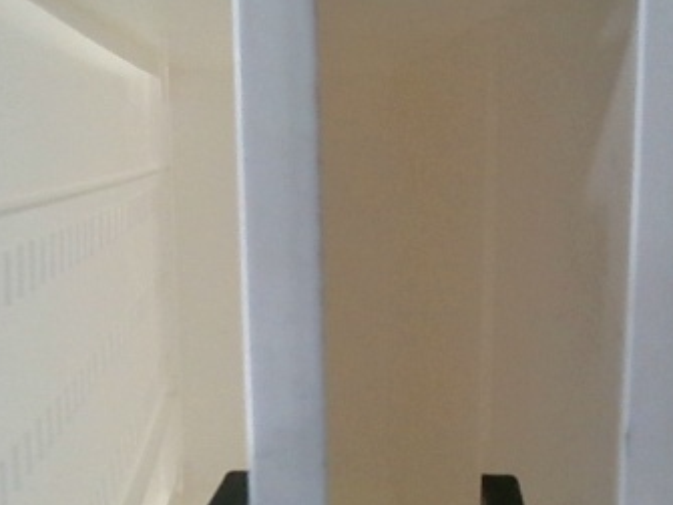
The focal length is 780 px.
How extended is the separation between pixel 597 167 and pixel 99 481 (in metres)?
0.220

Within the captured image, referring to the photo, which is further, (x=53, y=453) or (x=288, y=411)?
(x=53, y=453)

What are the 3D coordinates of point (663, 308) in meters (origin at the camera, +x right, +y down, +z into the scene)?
(0.057, 0.010, 0.131)

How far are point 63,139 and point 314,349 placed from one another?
0.155 meters

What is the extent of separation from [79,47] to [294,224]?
17.0 centimetres

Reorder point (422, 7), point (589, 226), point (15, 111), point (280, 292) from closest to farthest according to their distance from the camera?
1. point (280, 292)
2. point (589, 226)
3. point (15, 111)
4. point (422, 7)

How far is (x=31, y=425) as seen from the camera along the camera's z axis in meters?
0.215

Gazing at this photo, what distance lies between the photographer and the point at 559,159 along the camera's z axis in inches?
7.17

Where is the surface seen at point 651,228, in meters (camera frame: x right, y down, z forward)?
(0.054, -0.004, 0.130)

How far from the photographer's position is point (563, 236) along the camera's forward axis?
0.588 ft

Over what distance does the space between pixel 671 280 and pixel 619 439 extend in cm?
3.0

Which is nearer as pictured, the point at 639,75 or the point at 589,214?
the point at 639,75

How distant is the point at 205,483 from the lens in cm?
44.9

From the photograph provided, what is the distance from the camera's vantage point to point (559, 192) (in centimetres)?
18.2

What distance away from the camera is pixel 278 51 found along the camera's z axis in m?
0.114

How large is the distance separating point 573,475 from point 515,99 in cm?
11.2

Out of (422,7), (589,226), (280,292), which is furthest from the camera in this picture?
(422,7)

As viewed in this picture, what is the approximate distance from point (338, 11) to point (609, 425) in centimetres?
14.5

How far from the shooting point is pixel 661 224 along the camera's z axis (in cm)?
12.9

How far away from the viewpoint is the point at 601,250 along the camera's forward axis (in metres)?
0.149

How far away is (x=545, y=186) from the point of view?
196mm

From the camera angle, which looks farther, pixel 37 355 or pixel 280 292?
pixel 37 355

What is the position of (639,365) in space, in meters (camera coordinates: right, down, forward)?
(0.053, 0.020, 0.132)
